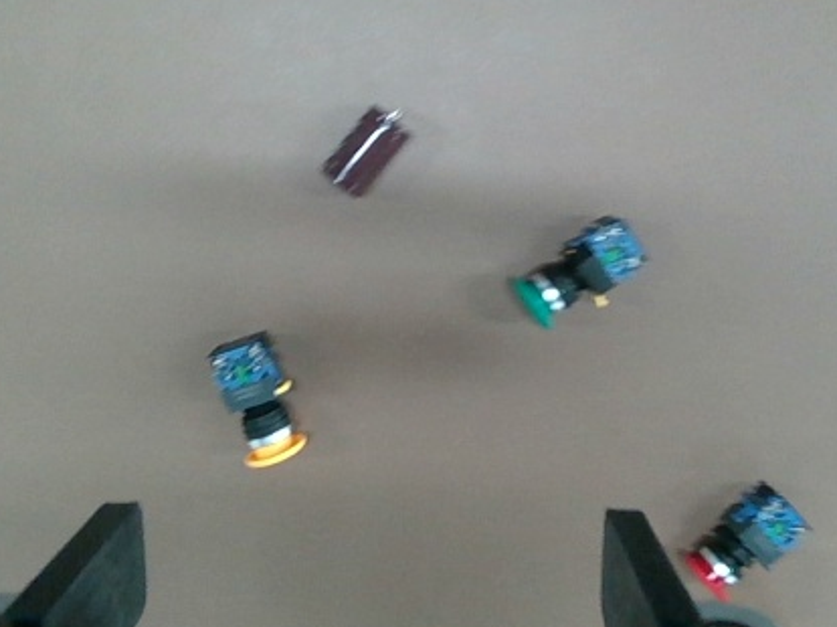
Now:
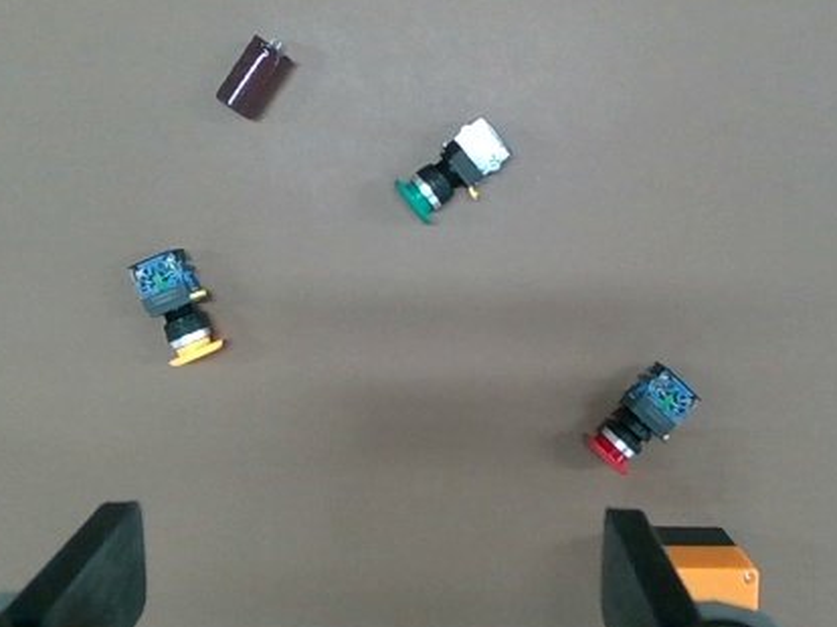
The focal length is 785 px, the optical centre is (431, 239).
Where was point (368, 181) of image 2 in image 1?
[481, 272]
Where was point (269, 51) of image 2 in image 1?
[387, 126]
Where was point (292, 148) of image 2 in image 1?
[398, 230]
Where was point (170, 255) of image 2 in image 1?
[255, 344]
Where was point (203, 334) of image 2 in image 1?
[285, 434]
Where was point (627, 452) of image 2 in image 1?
[729, 577]
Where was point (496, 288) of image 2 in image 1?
[605, 395]
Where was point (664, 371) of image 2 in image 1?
[774, 495]
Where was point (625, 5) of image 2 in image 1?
[779, 104]
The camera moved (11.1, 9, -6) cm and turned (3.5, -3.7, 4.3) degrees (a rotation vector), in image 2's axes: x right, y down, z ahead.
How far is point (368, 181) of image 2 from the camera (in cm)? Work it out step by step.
Match in image 1: (481, 272)
Lens distortion: small
Without the rotation = (481, 272) rotated by (-3.5, 3.7, -4.3) degrees = (537, 315)
Shift in x = 537 - 368 = 169 px
Pixels from centre = 537 - 431 = 106 px
Depth = (focal length · move right - pixels from centre · move ahead) / shift = (785 · 11.1 - 106 · (-6)) / 169 = (8713.5 - (-636)) / 169 = 9349.5 / 169 = 55.3 cm
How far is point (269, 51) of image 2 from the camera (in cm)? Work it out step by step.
Match in image 1: (387, 126)
Lens distortion: small
Without the rotation = (387, 126) rotated by (-3.5, 3.7, -4.3) degrees = (431, 176)
Shift in x = 431 - 269 = 162 px
Pixels from centre = 431 - 431 = 0 px
Depth = (focal length · move right - pixels from centre · move ahead) / shift = (785 · 11.1 - 0 · (-6)) / 162 = (8713.5 - 0) / 162 = 8713.5 / 162 = 53.8 cm
